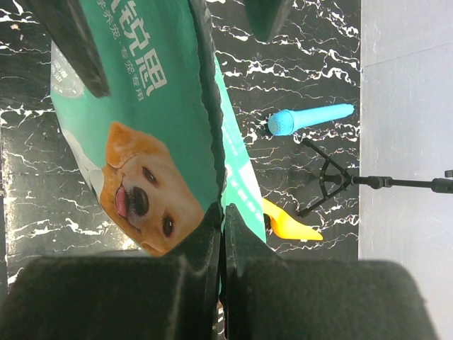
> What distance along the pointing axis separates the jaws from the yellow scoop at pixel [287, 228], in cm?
Roughly 17.4 centimeters.
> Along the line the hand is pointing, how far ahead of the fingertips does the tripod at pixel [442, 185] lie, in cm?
Roughly 16.1 centimeters.
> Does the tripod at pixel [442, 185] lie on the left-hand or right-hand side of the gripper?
Right.
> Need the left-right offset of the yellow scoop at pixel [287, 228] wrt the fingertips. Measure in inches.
4.4 inches to the right.
